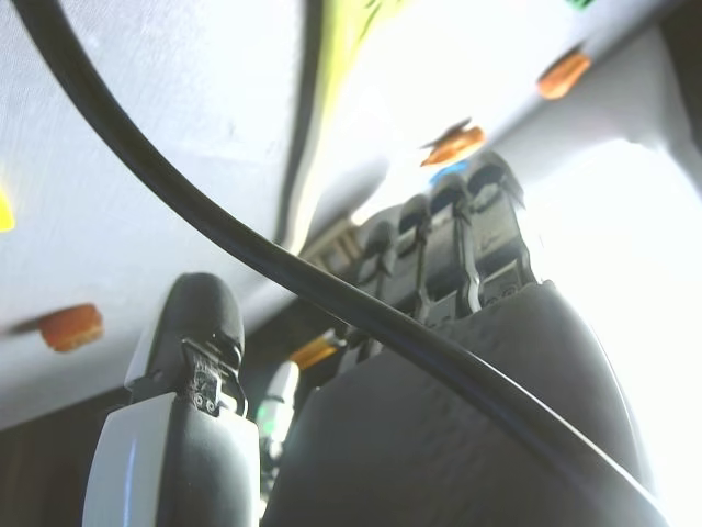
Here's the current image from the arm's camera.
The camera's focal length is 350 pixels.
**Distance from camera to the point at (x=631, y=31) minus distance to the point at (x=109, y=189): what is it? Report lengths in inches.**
by 9.6 inches

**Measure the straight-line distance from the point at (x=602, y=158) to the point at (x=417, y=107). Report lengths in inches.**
~14.1 inches

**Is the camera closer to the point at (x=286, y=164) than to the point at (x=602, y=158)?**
yes

